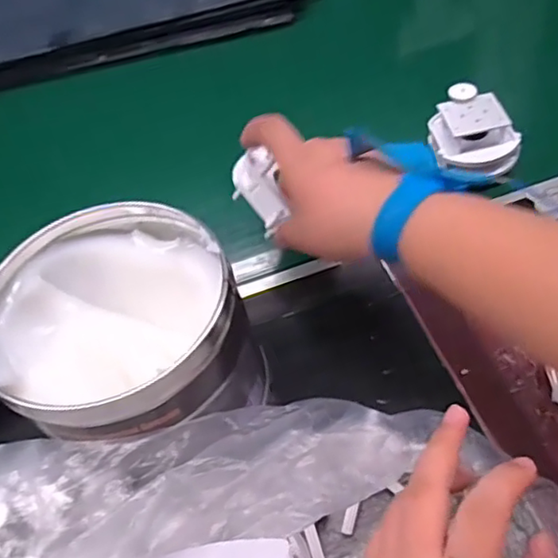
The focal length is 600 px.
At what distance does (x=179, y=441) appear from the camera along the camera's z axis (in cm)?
29.9

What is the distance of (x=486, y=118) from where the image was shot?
445 mm

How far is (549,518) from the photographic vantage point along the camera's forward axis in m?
0.290

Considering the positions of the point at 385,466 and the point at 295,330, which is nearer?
the point at 385,466

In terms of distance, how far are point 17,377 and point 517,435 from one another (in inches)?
10.65

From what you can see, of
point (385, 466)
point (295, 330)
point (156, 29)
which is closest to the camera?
point (385, 466)

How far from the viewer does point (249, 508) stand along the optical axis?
0.879ft

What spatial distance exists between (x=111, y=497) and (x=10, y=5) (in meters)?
0.636

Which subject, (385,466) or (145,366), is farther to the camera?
(145,366)

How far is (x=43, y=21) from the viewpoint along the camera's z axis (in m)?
0.696

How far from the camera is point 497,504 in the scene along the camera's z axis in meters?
0.211

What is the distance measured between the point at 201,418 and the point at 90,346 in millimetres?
82

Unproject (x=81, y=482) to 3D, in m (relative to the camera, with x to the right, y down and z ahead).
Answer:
(-0.092, 0.098, 0.290)

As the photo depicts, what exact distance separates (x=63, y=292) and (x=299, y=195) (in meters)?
0.142

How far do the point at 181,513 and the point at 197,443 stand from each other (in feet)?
0.196

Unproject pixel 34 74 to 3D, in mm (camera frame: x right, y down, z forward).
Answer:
(-234, -196, 653)

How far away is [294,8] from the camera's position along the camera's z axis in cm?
66.9

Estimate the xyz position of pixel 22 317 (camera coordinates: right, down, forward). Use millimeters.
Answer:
(-136, 23, 344)

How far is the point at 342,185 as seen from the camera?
1.071 feet

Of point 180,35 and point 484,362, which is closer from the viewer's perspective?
point 484,362

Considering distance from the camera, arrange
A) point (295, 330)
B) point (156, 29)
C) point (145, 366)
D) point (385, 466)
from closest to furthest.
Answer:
point (385, 466) → point (145, 366) → point (295, 330) → point (156, 29)

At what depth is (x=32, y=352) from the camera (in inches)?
13.07

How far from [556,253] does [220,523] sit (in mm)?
188
